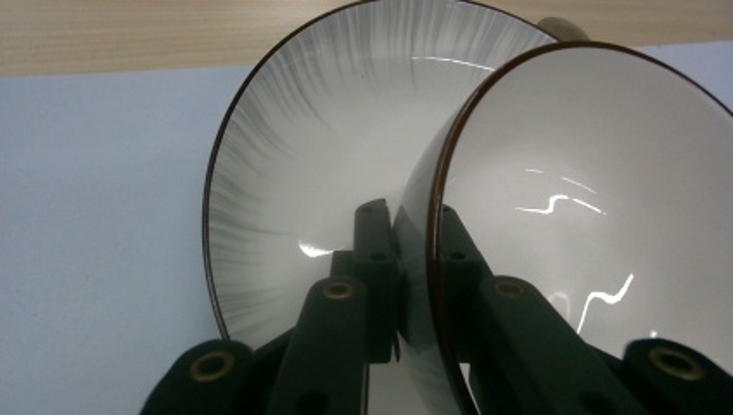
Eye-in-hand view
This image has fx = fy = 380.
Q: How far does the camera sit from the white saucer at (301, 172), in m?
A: 0.132 m
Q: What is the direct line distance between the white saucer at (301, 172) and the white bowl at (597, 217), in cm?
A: 10.0 cm
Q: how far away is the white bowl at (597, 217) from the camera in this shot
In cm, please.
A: 12.2 cm
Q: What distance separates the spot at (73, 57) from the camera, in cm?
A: 15.9 cm
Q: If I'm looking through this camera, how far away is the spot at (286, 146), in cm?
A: 12.8 cm
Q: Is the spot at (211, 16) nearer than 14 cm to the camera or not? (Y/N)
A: N
